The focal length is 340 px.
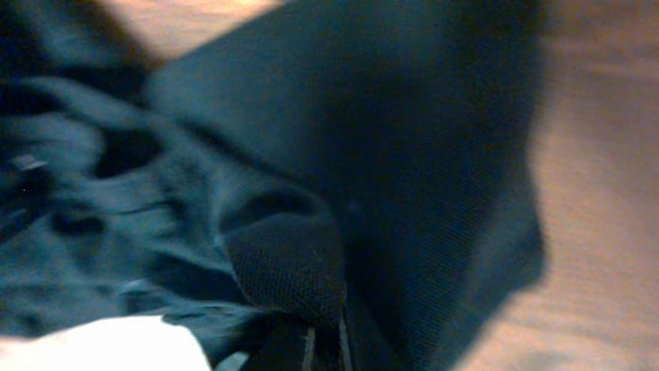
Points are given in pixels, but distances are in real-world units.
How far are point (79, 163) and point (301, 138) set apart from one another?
0.134 meters

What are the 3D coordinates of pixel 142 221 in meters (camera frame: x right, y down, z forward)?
(-0.112, 0.022, 0.202)

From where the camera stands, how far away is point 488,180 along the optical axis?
0.633 feet

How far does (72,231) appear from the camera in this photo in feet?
0.647

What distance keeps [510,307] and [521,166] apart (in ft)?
0.313

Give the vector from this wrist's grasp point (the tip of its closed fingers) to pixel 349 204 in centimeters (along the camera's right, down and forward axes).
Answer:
(1.4, -2.3, 10.6)

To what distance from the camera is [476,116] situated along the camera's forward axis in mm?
190

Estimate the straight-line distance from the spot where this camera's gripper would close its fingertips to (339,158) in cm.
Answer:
11.5

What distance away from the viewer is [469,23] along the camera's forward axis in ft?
0.591

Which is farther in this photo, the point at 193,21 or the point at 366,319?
the point at 193,21

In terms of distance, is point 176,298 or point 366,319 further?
point 176,298

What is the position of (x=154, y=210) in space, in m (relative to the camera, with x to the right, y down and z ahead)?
(-0.103, 0.016, 0.201)

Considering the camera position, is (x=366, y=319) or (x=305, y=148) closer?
(x=366, y=319)

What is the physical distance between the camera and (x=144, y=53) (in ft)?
0.643

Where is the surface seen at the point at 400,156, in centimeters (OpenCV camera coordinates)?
(4.3, -1.6, 19.4)

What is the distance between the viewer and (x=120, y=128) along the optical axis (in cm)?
19.9

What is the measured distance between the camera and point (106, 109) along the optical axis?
7.80 inches

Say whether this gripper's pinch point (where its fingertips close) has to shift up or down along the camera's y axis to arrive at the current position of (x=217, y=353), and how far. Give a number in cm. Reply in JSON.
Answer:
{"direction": "down", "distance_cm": 7.9}

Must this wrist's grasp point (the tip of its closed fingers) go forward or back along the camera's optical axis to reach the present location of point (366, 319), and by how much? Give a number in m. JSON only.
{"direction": "back", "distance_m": 0.025}

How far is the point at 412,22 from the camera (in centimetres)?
18.2

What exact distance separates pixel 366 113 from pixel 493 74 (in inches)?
2.90

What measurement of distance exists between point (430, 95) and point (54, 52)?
222 mm

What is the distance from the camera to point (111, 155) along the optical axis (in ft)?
0.653

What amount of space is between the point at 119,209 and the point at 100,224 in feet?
0.053

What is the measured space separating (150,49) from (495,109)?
0.204m
